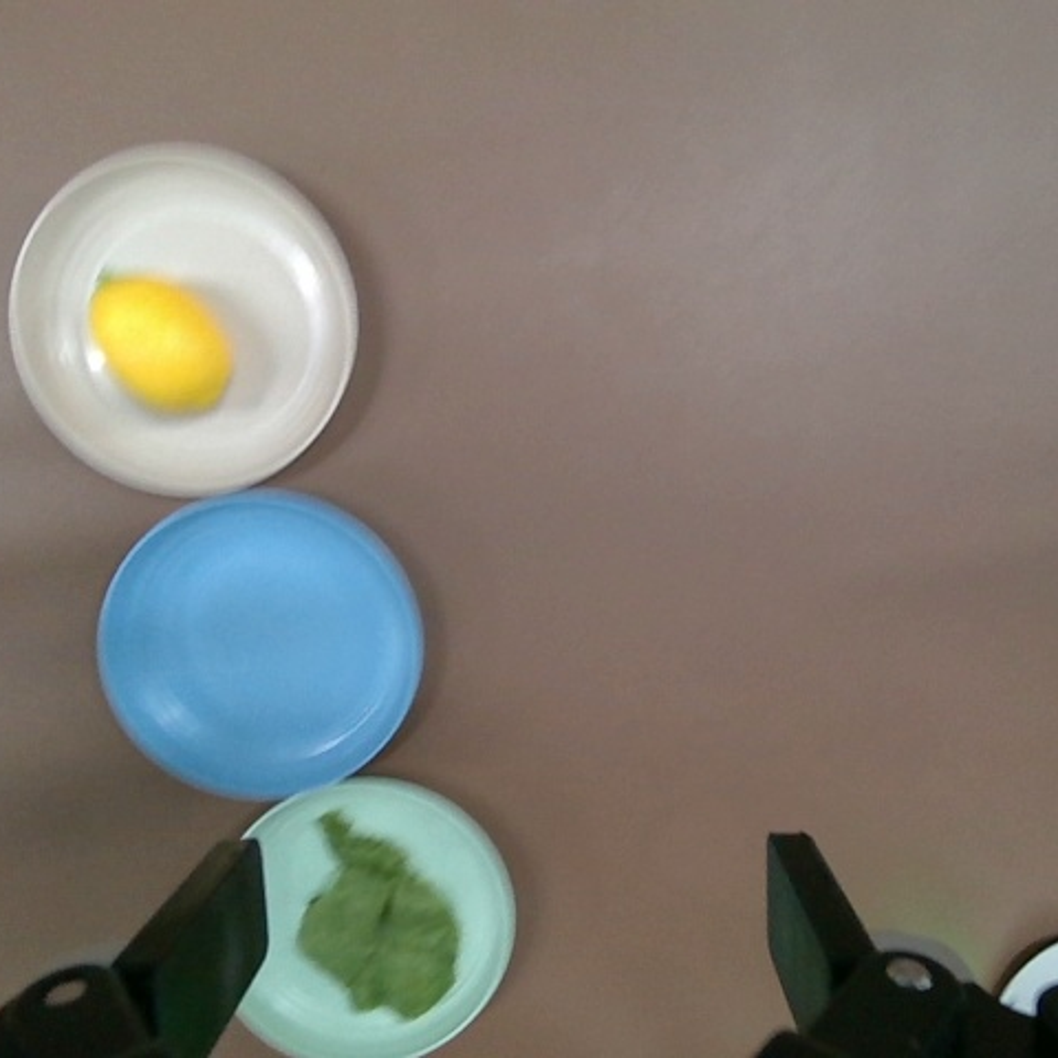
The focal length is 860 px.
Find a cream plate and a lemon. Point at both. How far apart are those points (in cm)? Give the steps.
Cream plate: at (270, 254), depth ≈ 50.7 cm
Lemon: at (162, 347), depth ≈ 48.1 cm
Offset in the image plane ≈ 8.0 cm
Depth offset = 50.7 - 48.1 = 2.6 cm
Distance = sqrt(offset in the image plane^2 + depth offset^2) = sqrt(8.0^2 + 2.6^2) = 8.4 cm
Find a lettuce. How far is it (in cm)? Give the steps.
Position in the image: (380, 929)
Edges: (318, 967), (419, 872)
Span in the image = sqrt((419 - 318)^2 + (967 - 872)^2) = 139 px
True span ≈ 9.5 cm
Distance from the camera = focal length * true span / span in the image = 860 * 9.5 / 139 = 58.8 cm
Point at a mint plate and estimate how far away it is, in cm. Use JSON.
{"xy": [461, 865], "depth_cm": 57.3}
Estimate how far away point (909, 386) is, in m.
0.548
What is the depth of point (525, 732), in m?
0.575
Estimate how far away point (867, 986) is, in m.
0.102
